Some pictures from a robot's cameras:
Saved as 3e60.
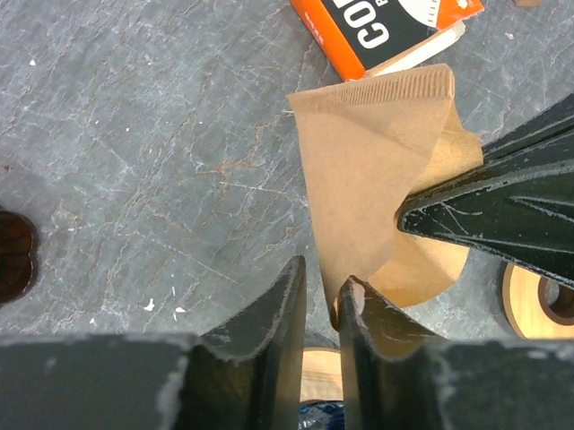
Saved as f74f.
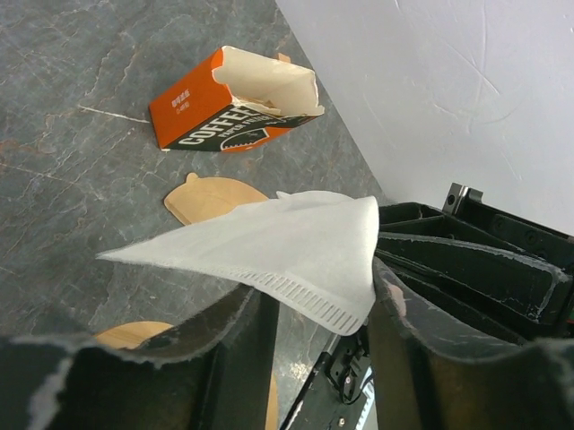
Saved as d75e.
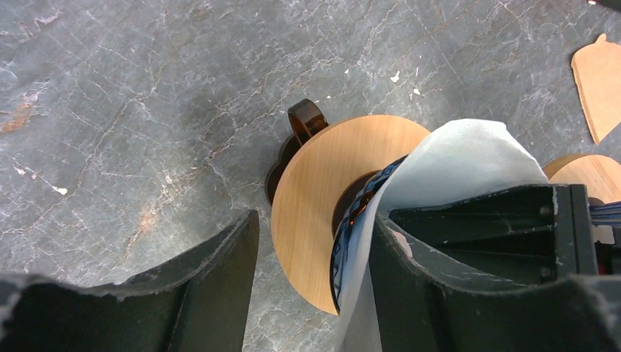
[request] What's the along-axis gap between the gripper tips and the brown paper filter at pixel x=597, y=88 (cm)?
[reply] Roughly 22.2 centimeters
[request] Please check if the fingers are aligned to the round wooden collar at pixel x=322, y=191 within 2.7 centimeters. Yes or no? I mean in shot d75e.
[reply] Yes
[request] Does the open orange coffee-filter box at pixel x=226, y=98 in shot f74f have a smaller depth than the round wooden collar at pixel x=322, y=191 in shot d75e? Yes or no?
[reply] No
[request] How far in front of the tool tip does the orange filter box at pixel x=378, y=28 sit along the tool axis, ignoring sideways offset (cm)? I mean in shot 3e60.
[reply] Roughly 25.0 centimeters
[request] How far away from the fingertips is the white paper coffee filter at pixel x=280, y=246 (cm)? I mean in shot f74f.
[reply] Roughly 1.7 centimeters
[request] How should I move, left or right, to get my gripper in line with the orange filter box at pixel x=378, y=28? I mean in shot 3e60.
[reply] Right
